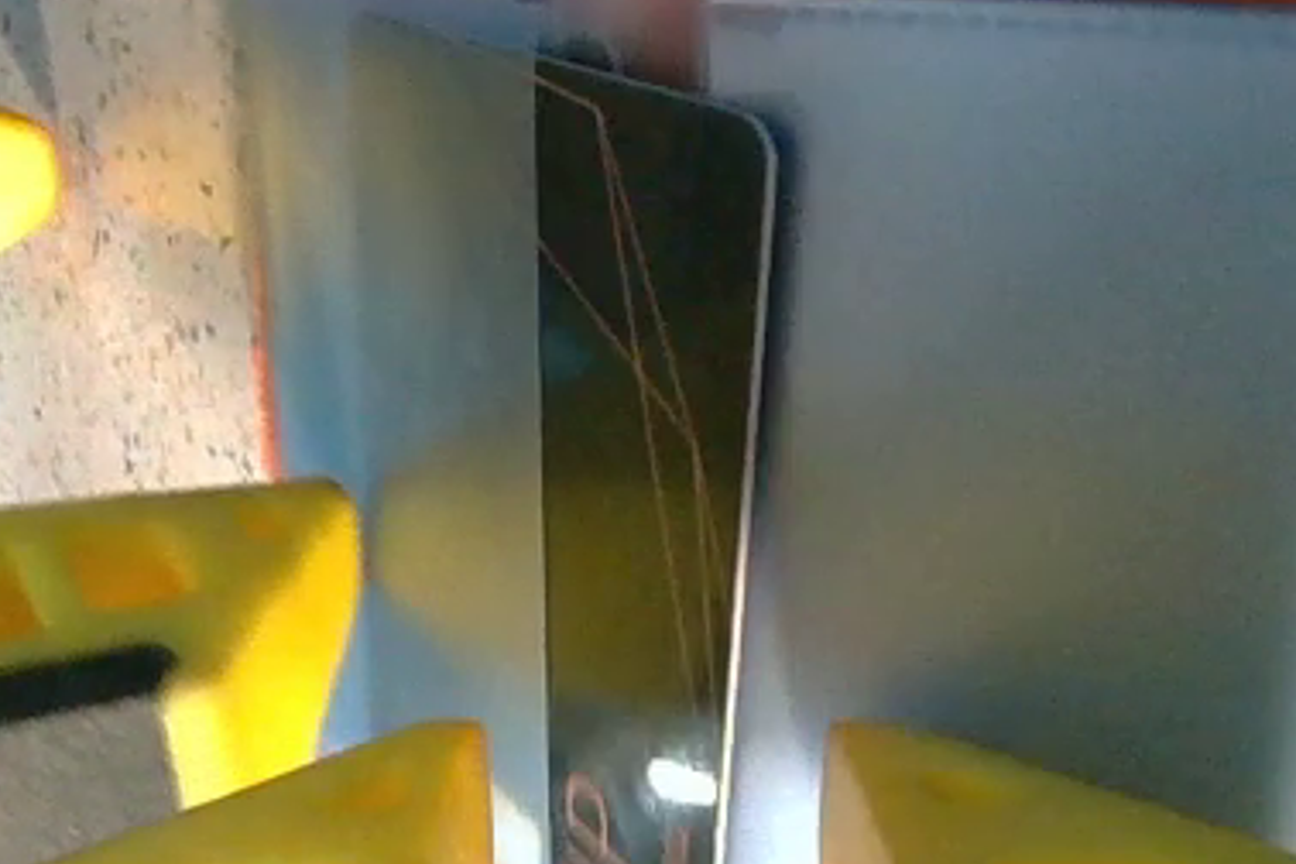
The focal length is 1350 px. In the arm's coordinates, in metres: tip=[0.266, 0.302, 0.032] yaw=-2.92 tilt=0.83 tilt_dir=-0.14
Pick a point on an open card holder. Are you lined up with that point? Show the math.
Open card holder: at (1181, 485)
Where the gripper would land if lowered vertically: (806, 707)
Error right in the image: about 0.028 m
Error up in the image: about 0.024 m
Image right, in the arm's axes = (cos(yaw), sin(yaw)) = (cos(-2.92), sin(-2.92)) = (-0.976, -0.220)
Image up, in the arm's axes = (-sin(yaw), cos(yaw)) = (0.220, -0.976)
Move = error right * image right + error up * image up = 0.028 * (-0.976, -0.220) + 0.024 * (0.220, -0.976) = (-0.022, -0.030) m
Target = tip + move = (0.266, 0.302) + (-0.022, -0.030) = (0.244, 0.272) m
Length of the move = sqrt((-0.022)^2 + (-0.030)^2) = 0.037 m
Lined up (within 0.02 m)? 0.037 >= 0.02, so no
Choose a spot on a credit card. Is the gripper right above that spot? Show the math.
Credit card: at (639, 447)
Where the gripper would land if lowered vertically: (806, 707)
Error right in the image: about -0.019 m
Error up in the image: about 0.018 m
Image right, in the arm's axes = (cos(yaw), sin(yaw)) = (cos(-2.92), sin(-2.92)) = (-0.976, -0.220)
Image up, in the arm's axes = (-sin(yaw), cos(yaw)) = (0.220, -0.976)
Move = error right * image right + error up * image up = -0.019 * (-0.976, -0.220) + 0.018 * (0.220, -0.976) = (0.023, -0.013) m
Target = tip + move = (0.266, 0.302) + (0.023, -0.013) = (0.289, 0.289) m
Length of the move = sqrt(0.023^2 + (-0.013)^2) = 0.026 m
Lined up (within 0.02 m)? 0.026 >= 0.02, so no
